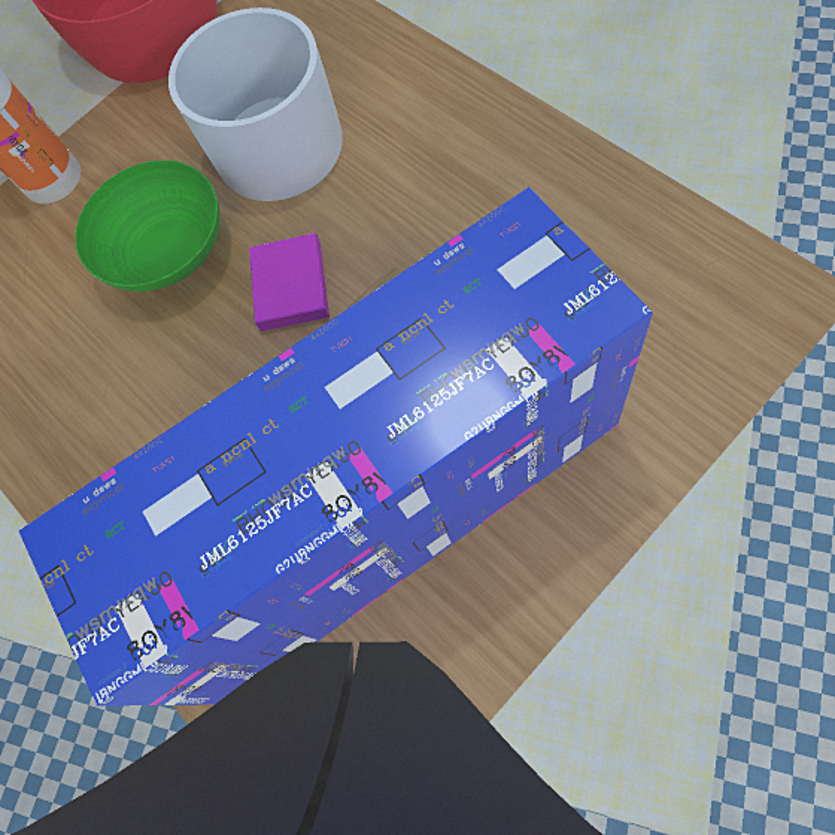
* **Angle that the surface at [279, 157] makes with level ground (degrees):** 89
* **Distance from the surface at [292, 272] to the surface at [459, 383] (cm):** 21.2
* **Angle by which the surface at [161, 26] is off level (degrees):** 85
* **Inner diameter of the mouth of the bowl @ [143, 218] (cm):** 9.4
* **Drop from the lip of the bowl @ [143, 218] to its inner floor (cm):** 3.1
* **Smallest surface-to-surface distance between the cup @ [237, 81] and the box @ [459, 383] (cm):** 17.5
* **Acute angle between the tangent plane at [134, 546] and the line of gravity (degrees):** 90
